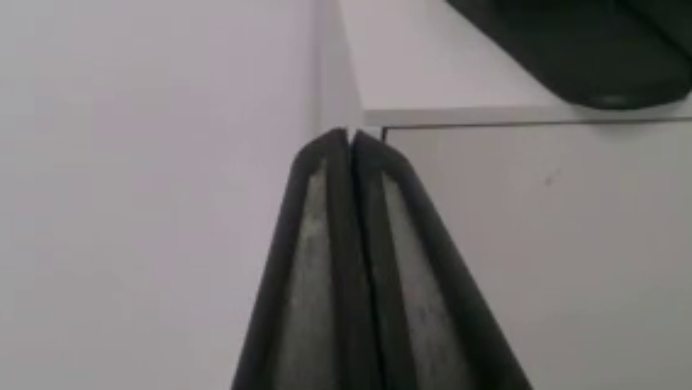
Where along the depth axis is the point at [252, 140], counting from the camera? 0.567 meters
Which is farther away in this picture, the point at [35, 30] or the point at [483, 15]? the point at [35, 30]
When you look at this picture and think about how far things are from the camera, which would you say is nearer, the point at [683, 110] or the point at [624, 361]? the point at [683, 110]
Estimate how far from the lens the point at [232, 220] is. 0.605 meters
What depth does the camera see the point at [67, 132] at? 0.547 meters
